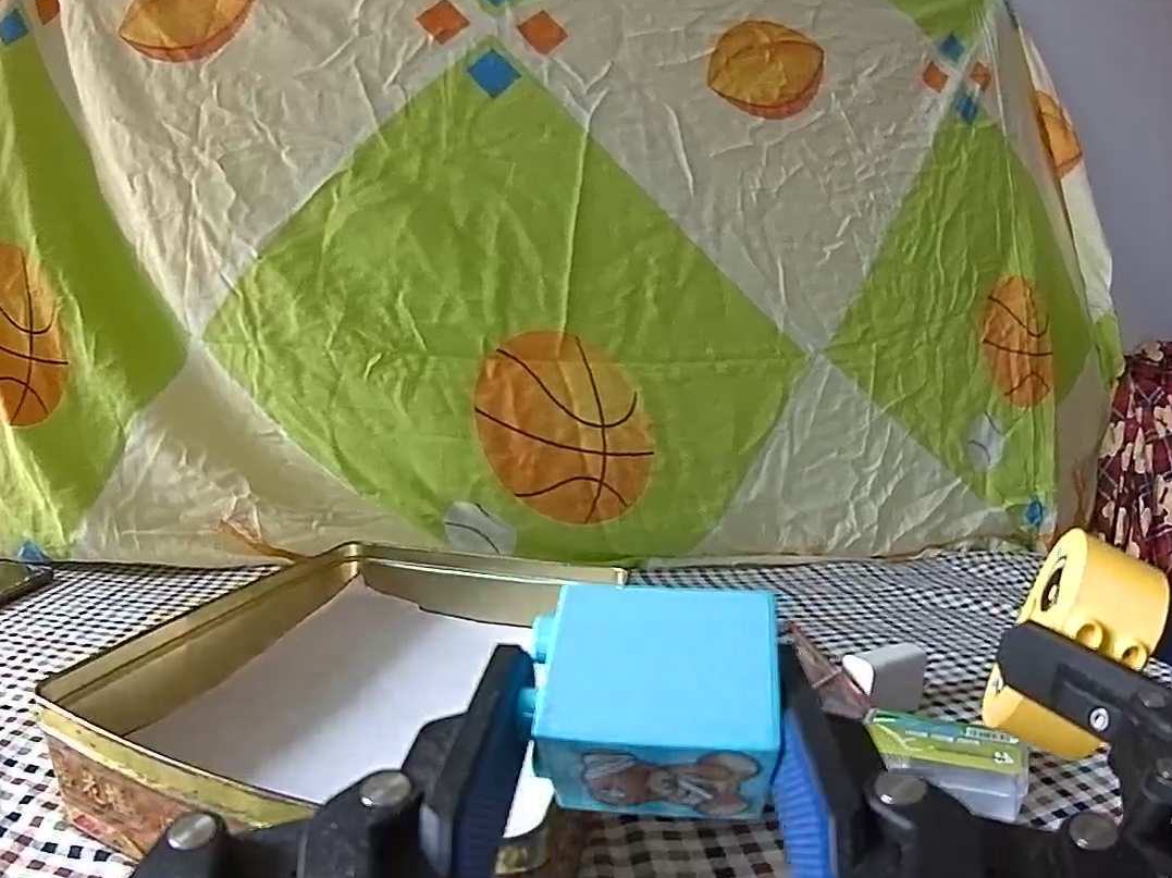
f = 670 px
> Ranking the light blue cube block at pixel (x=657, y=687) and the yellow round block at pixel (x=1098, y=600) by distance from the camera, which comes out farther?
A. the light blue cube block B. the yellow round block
B
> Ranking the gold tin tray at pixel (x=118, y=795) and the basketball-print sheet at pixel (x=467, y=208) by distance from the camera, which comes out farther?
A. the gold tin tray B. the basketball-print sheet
B
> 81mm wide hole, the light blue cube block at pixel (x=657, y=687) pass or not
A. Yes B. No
A
